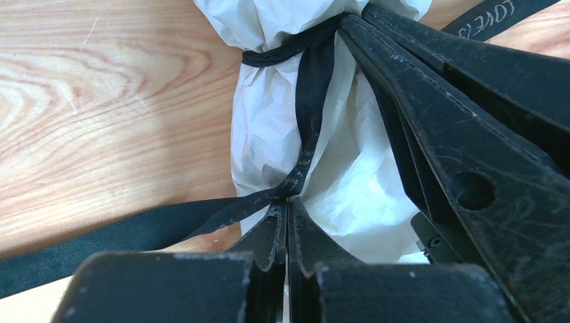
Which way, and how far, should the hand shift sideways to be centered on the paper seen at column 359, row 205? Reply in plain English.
Close to 1.5 in to the right.
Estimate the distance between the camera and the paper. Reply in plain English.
It's 5.9 in away.
